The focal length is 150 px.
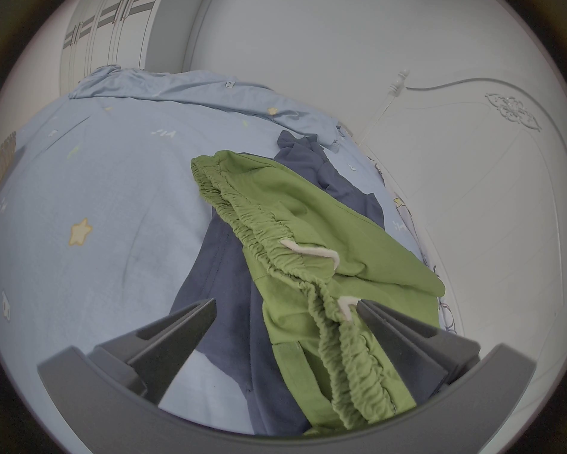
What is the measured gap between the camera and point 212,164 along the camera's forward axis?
155mm

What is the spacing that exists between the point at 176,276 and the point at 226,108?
0.497m

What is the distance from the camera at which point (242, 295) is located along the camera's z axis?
0.422 feet

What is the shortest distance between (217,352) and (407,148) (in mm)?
807

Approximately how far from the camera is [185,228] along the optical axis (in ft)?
0.497

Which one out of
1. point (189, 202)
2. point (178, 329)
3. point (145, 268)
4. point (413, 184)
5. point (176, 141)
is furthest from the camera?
point (413, 184)

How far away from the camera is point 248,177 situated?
200mm

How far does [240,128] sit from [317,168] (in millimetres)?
220

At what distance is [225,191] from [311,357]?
153 mm

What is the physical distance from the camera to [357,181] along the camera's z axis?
0.418m

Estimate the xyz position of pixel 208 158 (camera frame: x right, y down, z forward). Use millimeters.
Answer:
(-85, -77, 157)

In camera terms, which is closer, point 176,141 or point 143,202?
point 143,202

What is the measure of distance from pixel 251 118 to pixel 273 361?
0.550m

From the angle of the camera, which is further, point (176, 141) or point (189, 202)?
point (176, 141)

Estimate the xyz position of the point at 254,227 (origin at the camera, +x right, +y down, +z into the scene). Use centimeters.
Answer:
(-2.0, 0.0, 10.7)

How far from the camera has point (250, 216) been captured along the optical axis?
115mm

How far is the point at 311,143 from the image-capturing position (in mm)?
415

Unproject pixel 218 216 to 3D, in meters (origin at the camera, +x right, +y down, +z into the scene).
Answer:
(-0.075, -0.012, 0.171)

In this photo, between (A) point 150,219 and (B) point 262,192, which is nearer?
(A) point 150,219

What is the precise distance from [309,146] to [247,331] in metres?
0.438

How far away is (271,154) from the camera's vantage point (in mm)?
313

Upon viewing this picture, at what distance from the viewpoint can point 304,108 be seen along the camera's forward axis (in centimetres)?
48.6

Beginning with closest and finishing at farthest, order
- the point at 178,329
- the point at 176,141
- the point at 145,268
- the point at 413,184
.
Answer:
1. the point at 178,329
2. the point at 145,268
3. the point at 176,141
4. the point at 413,184
